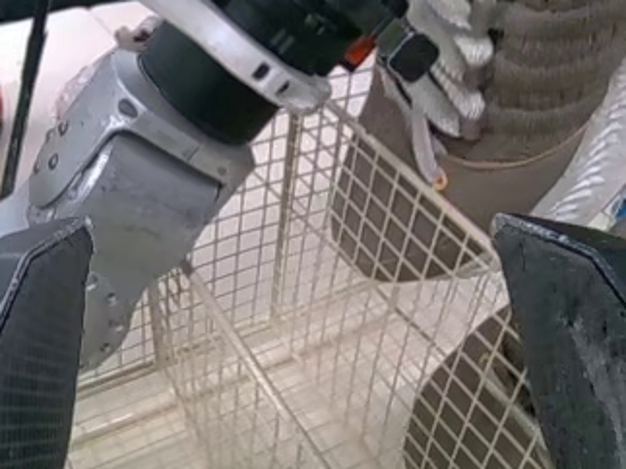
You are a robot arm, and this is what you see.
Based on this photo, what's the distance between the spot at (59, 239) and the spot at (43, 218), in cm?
14.2 centimetres
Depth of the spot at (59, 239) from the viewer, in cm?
8.8 centimetres
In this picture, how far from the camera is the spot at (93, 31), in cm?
69.5 centimetres
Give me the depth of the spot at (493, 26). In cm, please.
20.8 centimetres
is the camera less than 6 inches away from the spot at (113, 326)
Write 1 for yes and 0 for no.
0
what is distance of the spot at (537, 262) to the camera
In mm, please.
93 millimetres
